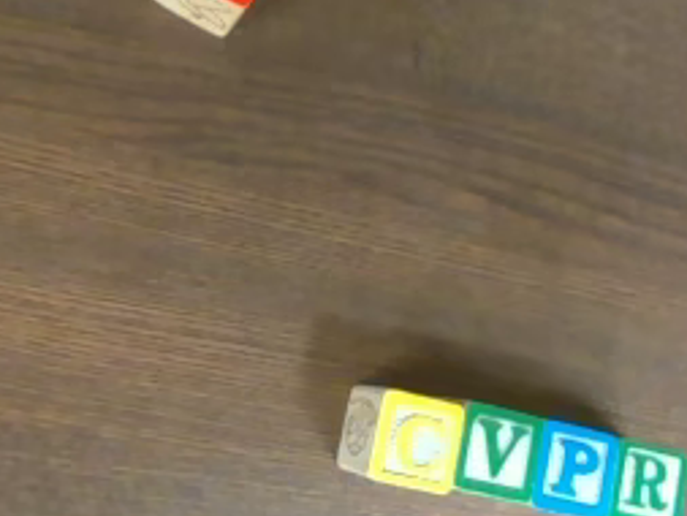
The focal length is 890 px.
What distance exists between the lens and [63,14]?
11.69 inches

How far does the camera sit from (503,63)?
35.8cm

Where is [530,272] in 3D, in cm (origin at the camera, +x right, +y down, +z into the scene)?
(7.1, 0.6, 35.3)

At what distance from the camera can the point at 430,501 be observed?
1.079ft

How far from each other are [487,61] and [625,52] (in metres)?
0.065

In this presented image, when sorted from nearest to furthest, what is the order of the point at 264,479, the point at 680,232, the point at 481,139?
the point at 264,479 → the point at 481,139 → the point at 680,232

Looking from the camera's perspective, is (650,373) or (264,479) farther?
(650,373)

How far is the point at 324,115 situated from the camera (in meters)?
0.328

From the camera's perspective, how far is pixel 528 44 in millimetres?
363

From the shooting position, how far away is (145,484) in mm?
293

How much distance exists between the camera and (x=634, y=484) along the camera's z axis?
0.324m

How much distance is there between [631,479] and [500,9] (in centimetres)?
18.5

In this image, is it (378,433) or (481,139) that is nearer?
(378,433)

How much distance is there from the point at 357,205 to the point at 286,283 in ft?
0.133

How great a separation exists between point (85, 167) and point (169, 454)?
102 millimetres

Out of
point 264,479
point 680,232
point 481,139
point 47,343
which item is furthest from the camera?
point 680,232

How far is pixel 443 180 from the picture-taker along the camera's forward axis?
34.3 cm

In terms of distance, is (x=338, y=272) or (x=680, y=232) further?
(x=680, y=232)

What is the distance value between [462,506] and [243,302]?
0.112m

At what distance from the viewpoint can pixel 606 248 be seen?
0.366 m

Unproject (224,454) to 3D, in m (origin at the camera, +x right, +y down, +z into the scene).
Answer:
(-0.042, 0.068, 0.303)

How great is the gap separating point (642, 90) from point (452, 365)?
0.474ft

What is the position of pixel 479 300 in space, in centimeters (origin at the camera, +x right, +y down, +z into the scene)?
(5.0, 1.6, 34.4)
